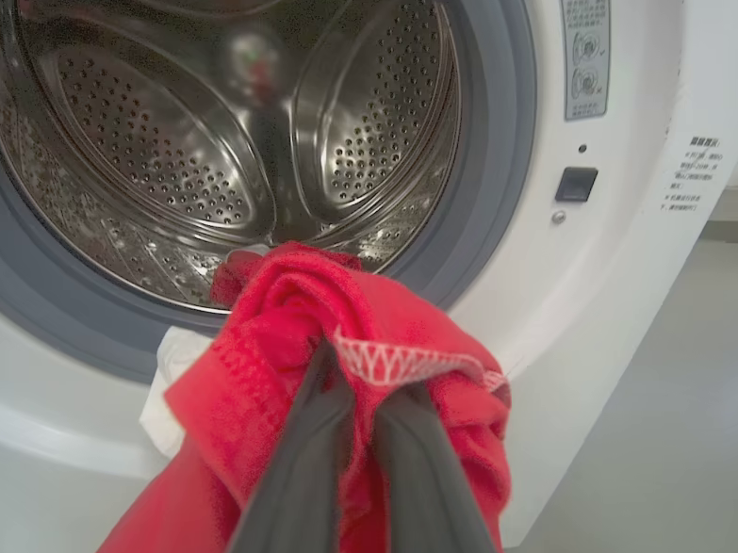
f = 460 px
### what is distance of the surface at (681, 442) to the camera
685 millimetres

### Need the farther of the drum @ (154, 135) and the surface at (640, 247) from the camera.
the drum @ (154, 135)

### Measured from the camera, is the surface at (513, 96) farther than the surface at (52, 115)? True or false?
false

